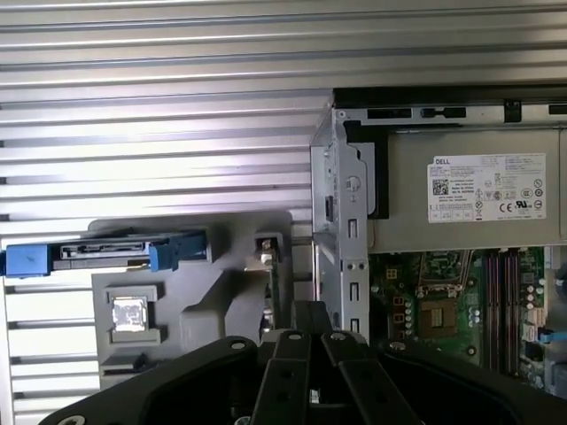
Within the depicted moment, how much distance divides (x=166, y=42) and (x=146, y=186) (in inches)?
6.05

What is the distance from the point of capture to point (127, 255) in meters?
0.23

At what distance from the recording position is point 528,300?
363 millimetres

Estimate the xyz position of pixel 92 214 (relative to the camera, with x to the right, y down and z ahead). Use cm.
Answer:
(-20.8, -0.2, 37.7)

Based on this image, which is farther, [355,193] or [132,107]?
[132,107]

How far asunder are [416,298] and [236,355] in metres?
0.31

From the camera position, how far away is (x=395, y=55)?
37.0cm

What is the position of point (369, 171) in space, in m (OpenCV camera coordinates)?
(0.051, -0.027, 0.208)

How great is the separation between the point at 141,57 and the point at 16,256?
0.25 m

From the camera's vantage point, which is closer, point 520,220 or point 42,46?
point 520,220

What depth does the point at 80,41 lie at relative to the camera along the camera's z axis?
0.37 meters

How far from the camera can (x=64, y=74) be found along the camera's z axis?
370 millimetres

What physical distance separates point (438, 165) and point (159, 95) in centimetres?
29.2

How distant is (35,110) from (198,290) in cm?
26.1

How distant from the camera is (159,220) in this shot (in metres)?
0.38

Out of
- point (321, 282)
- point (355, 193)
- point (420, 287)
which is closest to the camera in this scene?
point (355, 193)

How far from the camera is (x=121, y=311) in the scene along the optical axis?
363 millimetres

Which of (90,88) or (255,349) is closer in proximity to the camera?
(255,349)

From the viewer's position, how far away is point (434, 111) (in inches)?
8.29

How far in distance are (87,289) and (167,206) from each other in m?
0.13

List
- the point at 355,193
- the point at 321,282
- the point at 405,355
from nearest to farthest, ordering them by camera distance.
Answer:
the point at 405,355 < the point at 355,193 < the point at 321,282

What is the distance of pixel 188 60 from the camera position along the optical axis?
0.37 m

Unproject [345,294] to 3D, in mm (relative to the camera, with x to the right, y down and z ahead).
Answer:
(37, 47, 210)
